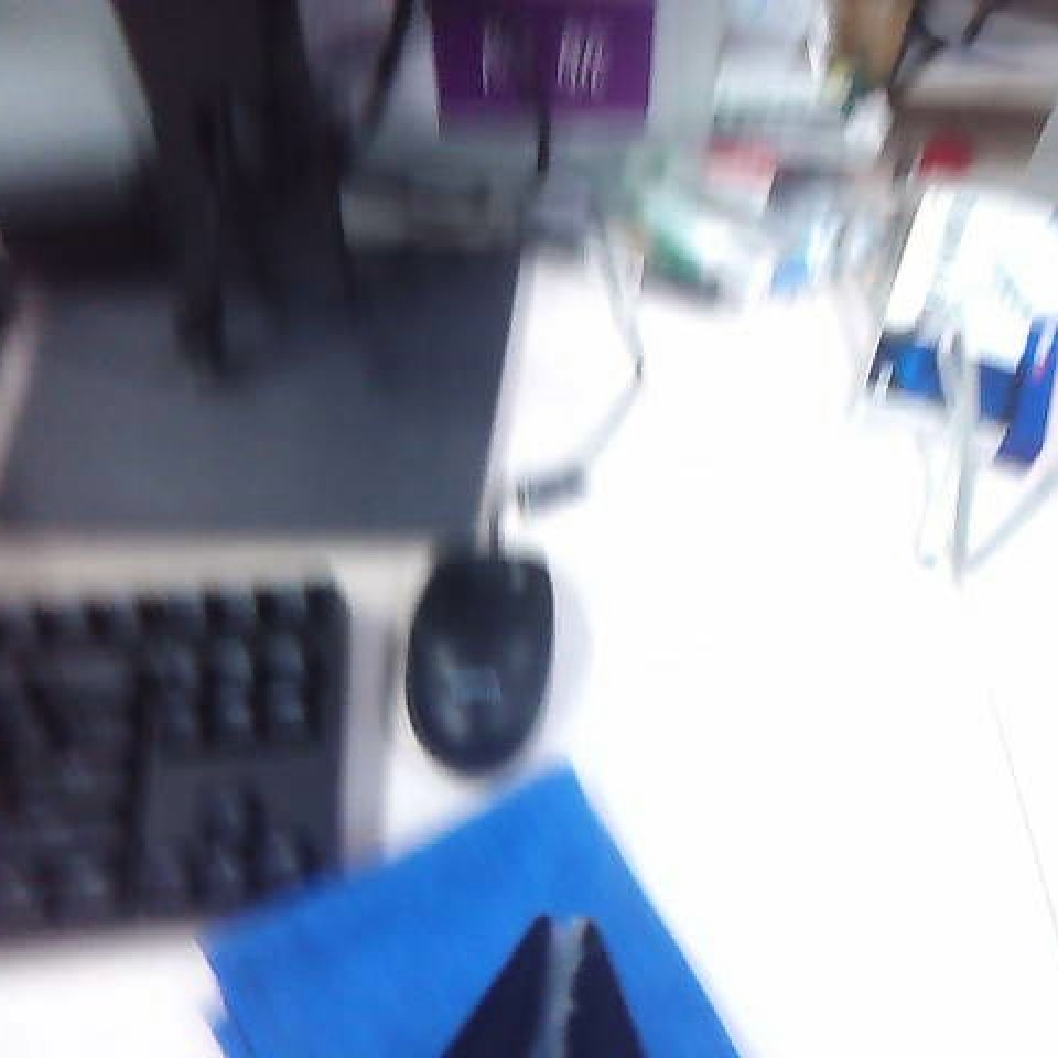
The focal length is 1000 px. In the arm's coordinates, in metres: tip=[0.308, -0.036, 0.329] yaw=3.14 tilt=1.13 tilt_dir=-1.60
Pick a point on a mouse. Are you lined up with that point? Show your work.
Mouse: at (481, 655)
Going straight down, the gripper lands: below the image
Gap right in the image ≈ -0.050 m
Gap up in the image ≈ 0.169 m
Image right, in the arm's axes = (cos(yaw), sin(yaw)) = (cos(3.14), sin(3.14)) = (-1.000, 0.002)
Image up, in the arm's axes = (-sin(yaw), cos(yaw)) = (-0.002, -1.000)
Move = gap right × image right + gap up × image up = -0.050 × (-1.000, 0.002) + 0.169 × (-0.002, -1.000) = (0.050, -0.169) m
New position = tip + move = (0.308, -0.036) + (0.050, -0.169) = (0.358, -0.205) m
Length of the move = √(0.050² + (-0.169)²) = 0.176 m
Lined up (within 0.02 m)? 0.176 ≥ 0.02, so no
